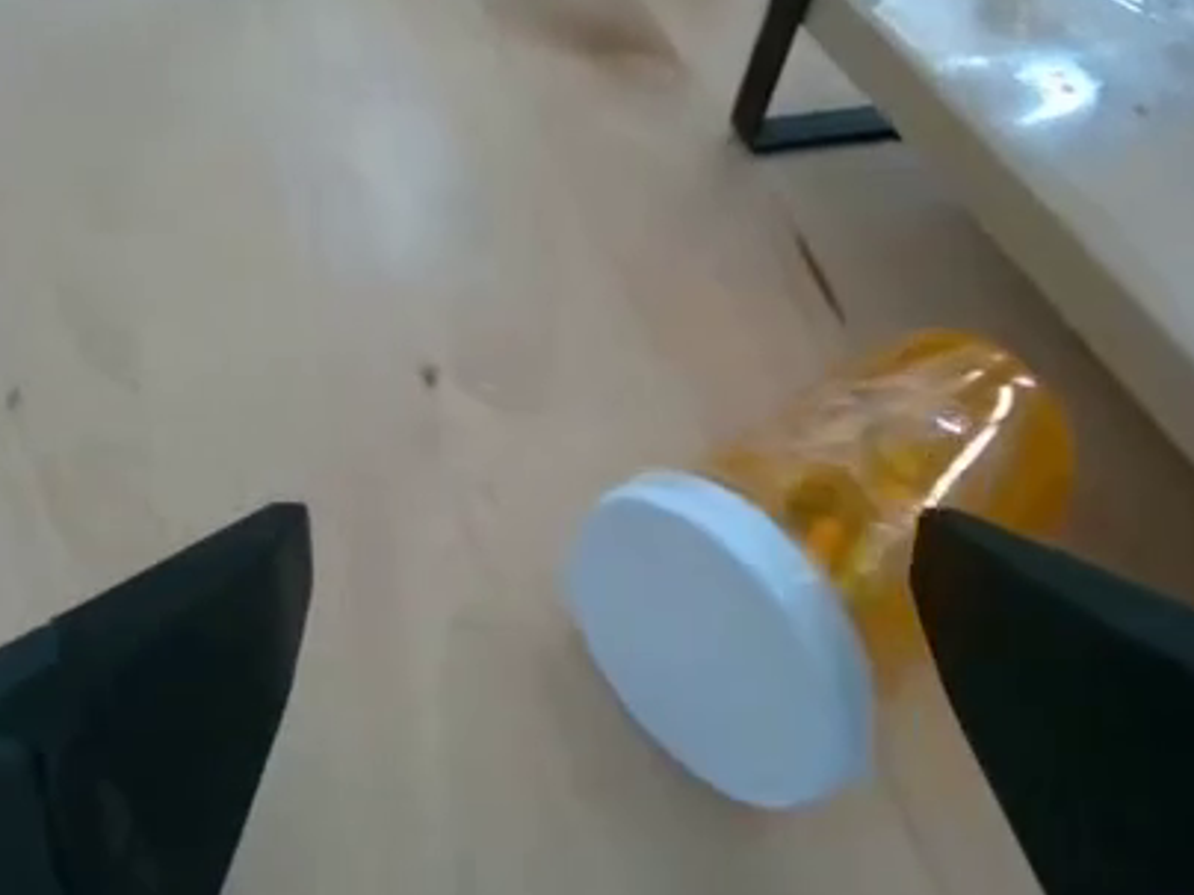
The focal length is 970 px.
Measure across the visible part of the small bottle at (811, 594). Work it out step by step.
Physical span ~ 7.5 cm
Edge pixels: (618, 692), (1072, 463)
Apparent span = sqrt((1072 - 618)**2 + (692 - 463)**2) = 508 px
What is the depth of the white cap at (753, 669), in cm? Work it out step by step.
Physical span ~ 4.4 cm
Edge pixels: (595, 510), (860, 776)
Apparent span = sqrt((860 - 595)**2 + (776 - 510)**2) = 375 px
Depth = focal length * physical span / apparent span = 970 * 4.4 / 375 = 11.4 cm
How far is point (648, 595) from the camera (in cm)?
12.5
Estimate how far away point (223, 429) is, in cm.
16.4
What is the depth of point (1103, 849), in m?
0.080
